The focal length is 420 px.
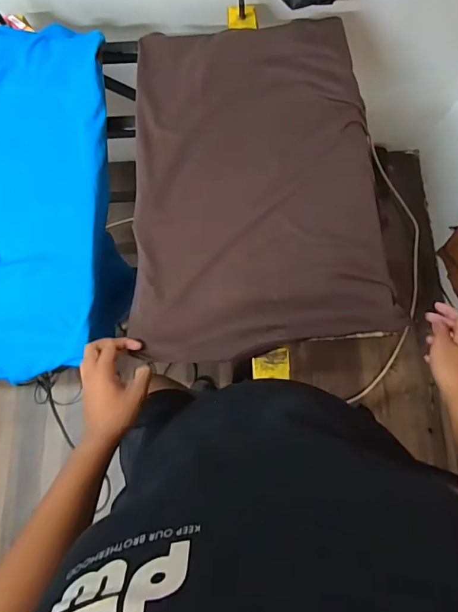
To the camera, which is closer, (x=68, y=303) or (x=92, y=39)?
(x=68, y=303)

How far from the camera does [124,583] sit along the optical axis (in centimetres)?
26.4

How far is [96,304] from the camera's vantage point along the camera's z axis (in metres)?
0.708

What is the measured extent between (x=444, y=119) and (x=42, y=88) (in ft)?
4.081

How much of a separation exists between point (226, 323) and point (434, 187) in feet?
3.784

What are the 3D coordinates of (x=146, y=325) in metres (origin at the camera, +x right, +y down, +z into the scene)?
(-0.130, 0.019, 0.690)

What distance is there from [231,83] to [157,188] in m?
0.227

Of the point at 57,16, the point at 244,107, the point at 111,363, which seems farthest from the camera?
the point at 57,16

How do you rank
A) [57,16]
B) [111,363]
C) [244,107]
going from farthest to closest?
[57,16]
[244,107]
[111,363]

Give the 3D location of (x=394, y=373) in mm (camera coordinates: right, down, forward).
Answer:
(564, 204, 1462)

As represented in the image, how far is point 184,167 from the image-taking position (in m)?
0.710

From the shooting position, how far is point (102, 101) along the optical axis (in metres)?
0.744

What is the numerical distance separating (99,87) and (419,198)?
4.114ft

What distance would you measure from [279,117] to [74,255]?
42.2 cm

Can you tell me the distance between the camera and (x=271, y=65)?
0.677 metres

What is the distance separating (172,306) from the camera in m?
0.696

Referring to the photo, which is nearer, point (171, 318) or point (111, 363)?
point (111, 363)

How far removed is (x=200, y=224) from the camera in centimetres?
71.7

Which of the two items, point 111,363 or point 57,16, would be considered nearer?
point 111,363

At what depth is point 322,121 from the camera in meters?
0.683

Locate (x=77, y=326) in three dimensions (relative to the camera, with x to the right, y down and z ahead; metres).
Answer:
(-0.235, 0.020, 0.689)

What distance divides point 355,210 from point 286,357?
0.272m

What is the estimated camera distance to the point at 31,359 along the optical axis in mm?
694
